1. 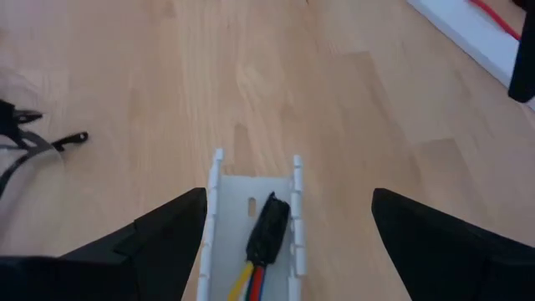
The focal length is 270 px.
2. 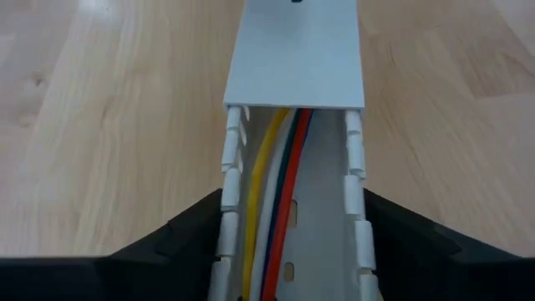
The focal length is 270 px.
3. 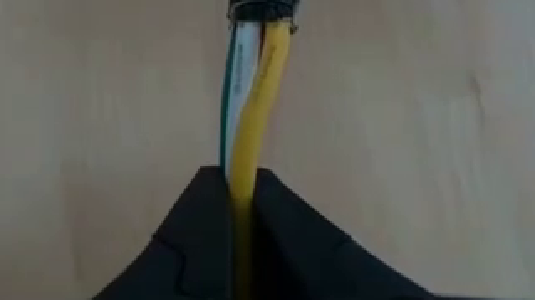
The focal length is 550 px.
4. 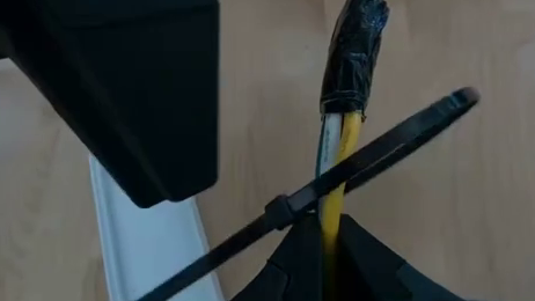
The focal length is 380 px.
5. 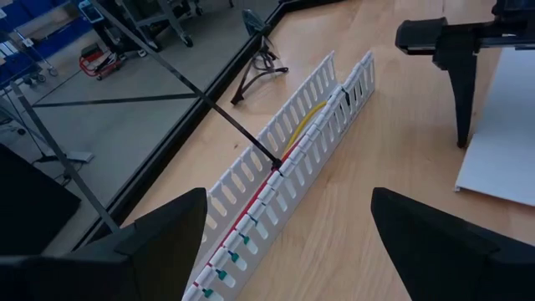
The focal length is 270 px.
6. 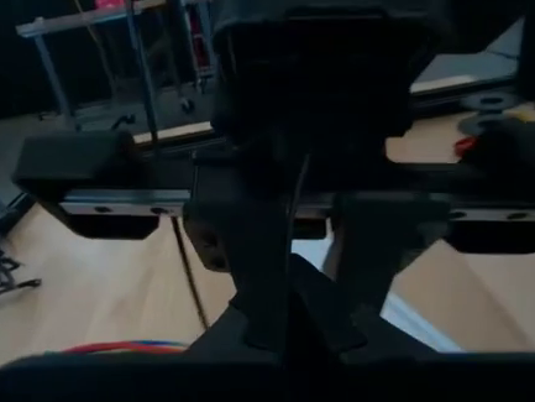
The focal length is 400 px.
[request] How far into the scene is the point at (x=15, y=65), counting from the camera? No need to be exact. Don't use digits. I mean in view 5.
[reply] one hundred thirty-three inches
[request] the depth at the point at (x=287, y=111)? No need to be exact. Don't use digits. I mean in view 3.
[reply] six inches
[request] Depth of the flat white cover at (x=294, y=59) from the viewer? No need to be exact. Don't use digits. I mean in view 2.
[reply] four inches
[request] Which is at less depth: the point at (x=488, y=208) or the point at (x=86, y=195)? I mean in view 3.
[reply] the point at (x=86, y=195)
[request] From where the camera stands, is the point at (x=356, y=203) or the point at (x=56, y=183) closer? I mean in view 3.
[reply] the point at (x=56, y=183)
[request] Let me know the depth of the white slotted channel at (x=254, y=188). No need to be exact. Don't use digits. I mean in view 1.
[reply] seven inches
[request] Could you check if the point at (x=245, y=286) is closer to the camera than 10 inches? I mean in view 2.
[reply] yes
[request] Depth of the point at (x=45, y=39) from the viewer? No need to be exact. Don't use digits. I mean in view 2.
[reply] eight inches
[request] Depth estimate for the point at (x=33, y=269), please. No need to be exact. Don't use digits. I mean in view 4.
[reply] eight inches
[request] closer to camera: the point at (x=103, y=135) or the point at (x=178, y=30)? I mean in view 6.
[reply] the point at (x=103, y=135)
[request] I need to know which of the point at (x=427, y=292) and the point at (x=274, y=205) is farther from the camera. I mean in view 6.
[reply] the point at (x=427, y=292)
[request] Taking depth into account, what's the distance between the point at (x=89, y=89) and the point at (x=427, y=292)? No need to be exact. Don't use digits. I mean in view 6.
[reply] one hundred forty-eight inches
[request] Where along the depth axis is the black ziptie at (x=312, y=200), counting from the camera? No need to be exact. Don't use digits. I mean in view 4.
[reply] four inches
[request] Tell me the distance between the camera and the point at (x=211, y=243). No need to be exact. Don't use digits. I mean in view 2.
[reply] three inches
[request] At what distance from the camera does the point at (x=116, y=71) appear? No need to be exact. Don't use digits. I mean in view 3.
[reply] six inches
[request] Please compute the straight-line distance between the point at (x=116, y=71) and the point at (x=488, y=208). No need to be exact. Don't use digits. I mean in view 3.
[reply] five inches
